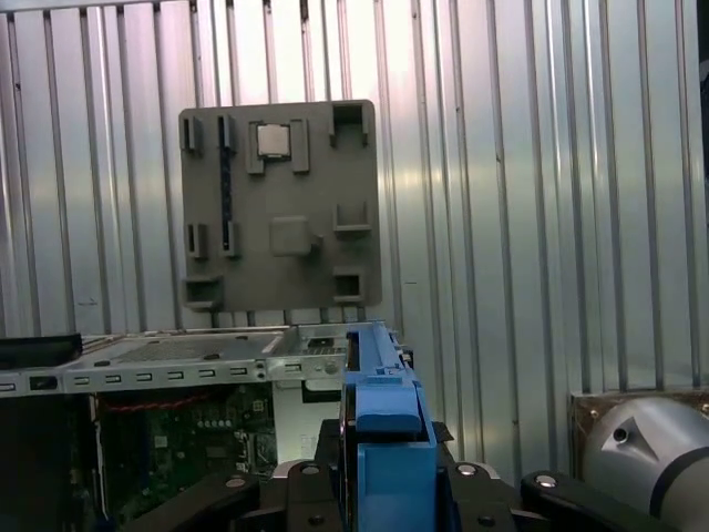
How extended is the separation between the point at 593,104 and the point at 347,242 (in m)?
0.303

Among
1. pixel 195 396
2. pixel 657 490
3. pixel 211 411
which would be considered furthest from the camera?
pixel 211 411

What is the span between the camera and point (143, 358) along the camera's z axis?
0.328 metres

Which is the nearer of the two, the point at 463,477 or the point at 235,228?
the point at 463,477

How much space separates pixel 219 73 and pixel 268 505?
472 millimetres

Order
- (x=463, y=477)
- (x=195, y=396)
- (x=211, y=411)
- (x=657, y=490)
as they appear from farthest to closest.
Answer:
(x=211, y=411) → (x=657, y=490) → (x=195, y=396) → (x=463, y=477)

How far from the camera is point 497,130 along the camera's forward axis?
0.472 meters

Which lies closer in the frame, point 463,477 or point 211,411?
point 463,477

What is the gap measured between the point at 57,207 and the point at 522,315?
52.0cm

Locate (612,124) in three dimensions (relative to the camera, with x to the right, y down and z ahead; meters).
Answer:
(0.279, -0.159, 0.467)

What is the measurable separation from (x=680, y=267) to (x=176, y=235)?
54.6 cm

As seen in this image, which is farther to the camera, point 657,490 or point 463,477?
point 657,490

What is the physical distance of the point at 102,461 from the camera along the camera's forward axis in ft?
1.287

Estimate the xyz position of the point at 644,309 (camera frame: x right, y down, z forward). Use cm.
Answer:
(31.5, 4.0, 47.0)

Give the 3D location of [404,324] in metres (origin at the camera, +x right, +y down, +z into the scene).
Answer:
(0.056, 0.056, 0.474)

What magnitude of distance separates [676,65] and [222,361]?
1.783 feet

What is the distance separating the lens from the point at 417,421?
123 mm

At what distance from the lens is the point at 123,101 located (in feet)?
1.551

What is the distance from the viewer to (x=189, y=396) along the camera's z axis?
315mm

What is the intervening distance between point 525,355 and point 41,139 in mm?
578

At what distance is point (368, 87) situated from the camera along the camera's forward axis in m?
0.468

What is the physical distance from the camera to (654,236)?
1.535 ft

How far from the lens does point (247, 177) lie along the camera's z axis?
18.28 inches
